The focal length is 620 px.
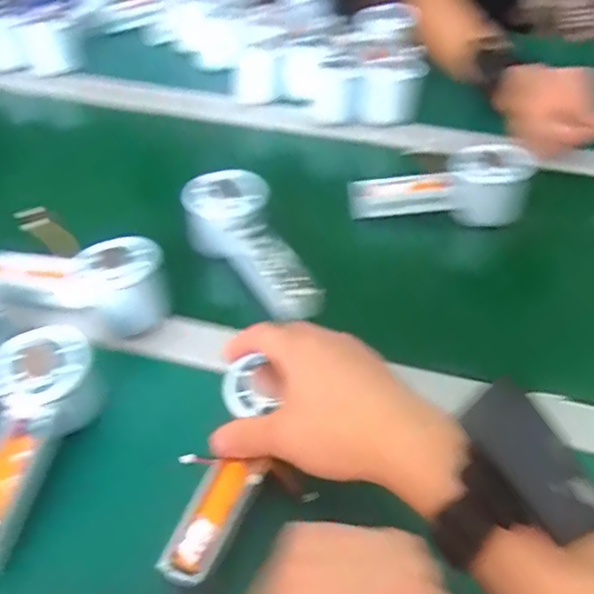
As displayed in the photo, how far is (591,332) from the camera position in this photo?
0.728 meters

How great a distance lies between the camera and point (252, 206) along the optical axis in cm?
54.3

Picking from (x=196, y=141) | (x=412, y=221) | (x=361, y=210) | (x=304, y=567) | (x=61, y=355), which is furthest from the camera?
(x=196, y=141)

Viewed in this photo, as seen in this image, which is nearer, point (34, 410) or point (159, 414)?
point (34, 410)

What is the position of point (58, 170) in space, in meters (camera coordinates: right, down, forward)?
(-0.378, -0.200, 0.981)

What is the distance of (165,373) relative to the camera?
0.471m

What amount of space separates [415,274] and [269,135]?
25.8 centimetres

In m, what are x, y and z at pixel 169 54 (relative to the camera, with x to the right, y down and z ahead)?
(-0.189, -0.361, 0.922)

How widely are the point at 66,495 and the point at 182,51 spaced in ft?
2.273

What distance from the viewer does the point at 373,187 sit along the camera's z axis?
596 millimetres

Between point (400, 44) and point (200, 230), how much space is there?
1.427 ft

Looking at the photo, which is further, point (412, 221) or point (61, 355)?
point (412, 221)

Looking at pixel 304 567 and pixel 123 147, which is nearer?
pixel 304 567

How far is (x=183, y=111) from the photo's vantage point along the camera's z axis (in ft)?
2.522

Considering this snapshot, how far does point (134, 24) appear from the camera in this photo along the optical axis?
919mm

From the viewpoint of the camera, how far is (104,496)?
1.485ft

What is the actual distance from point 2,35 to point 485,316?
69.7cm

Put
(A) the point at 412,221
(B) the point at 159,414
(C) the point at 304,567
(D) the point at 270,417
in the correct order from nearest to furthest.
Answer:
(C) the point at 304,567 → (D) the point at 270,417 → (B) the point at 159,414 → (A) the point at 412,221

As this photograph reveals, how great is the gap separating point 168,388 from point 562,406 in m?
0.303

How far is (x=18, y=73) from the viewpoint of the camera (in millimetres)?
817

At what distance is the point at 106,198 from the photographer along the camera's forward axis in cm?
100.9

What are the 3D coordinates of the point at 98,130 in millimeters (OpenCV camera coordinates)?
(-268, -225, 839)

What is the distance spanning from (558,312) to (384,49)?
39.1 cm
